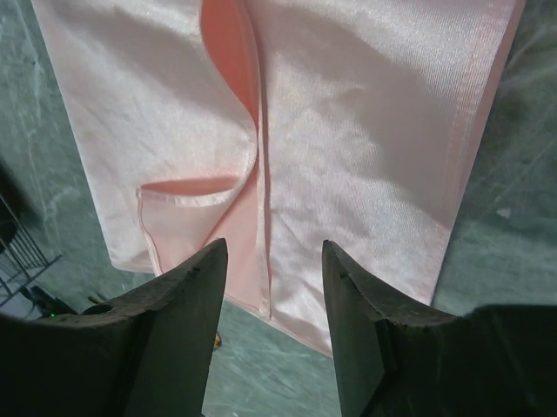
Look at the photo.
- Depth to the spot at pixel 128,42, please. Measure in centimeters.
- 21.5 cm
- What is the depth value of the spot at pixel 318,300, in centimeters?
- 23.4 cm
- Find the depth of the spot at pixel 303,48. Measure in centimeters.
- 16.0 cm
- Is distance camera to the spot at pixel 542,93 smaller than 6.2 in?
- yes
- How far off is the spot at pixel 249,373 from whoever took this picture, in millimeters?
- 340 mm
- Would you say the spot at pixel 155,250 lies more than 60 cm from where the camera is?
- no
